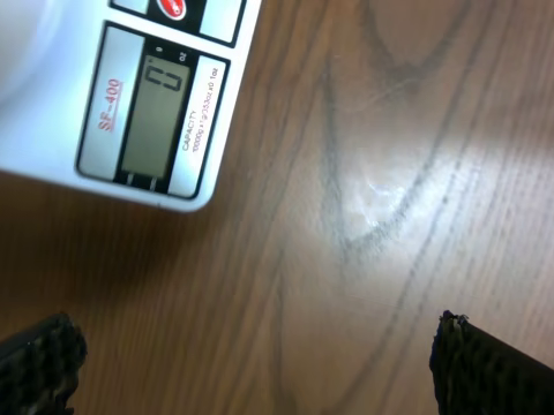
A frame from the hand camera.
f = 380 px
Question: Please, the length of the display @ (x=164, y=75), in inches? Number only.
Answer: 2.0

Question: i wonder if the display @ (x=164, y=75) is wider than 2 inches
(yes/no)
Answer: No.

